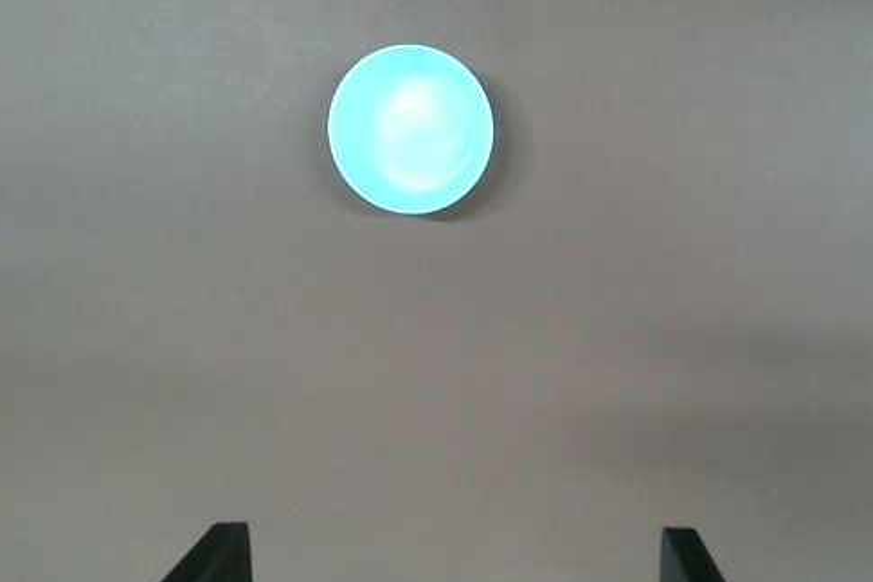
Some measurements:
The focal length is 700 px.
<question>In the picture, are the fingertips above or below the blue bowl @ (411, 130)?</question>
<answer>Below.</answer>
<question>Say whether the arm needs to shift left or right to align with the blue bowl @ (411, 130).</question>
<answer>Left.</answer>
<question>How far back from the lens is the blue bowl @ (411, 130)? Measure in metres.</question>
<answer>0.534 metres.</answer>
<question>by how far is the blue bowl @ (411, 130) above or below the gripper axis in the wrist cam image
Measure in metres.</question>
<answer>Up: 0.137 metres.</answer>
